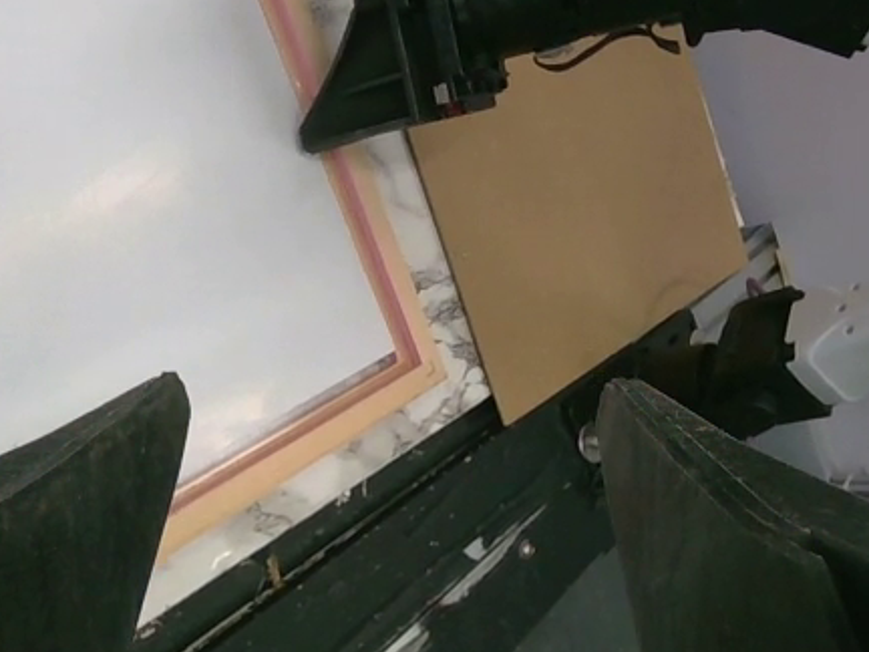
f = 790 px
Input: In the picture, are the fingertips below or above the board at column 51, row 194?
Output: below
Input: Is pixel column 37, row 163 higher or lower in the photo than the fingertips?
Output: higher
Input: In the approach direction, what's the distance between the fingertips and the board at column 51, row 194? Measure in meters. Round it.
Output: 0.18 m
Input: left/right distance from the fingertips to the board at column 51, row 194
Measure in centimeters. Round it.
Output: 16 cm to the left
